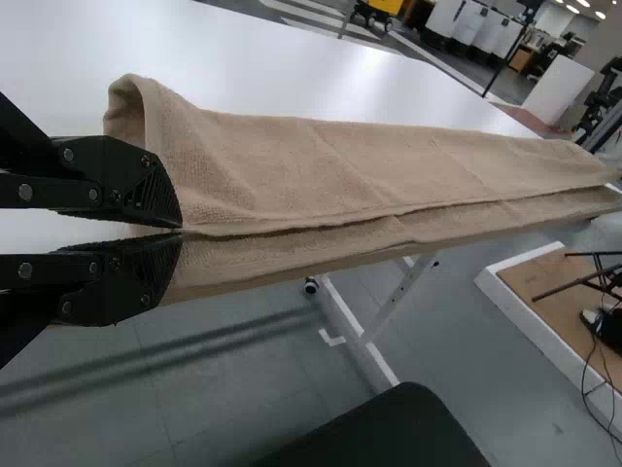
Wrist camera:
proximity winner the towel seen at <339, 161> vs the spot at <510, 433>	towel seen at <339, 161>
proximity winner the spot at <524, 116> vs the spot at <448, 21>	spot at <524, 116>
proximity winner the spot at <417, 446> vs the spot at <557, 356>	spot at <417, 446>
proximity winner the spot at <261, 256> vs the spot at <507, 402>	spot at <261, 256>
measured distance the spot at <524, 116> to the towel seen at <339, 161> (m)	6.44
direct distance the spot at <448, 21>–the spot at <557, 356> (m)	7.85
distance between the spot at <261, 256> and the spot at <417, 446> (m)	0.63
